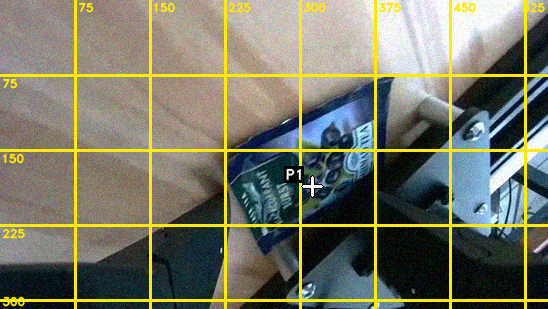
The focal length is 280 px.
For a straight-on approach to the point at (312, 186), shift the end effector zero centimetres to the right and one centimetre up.
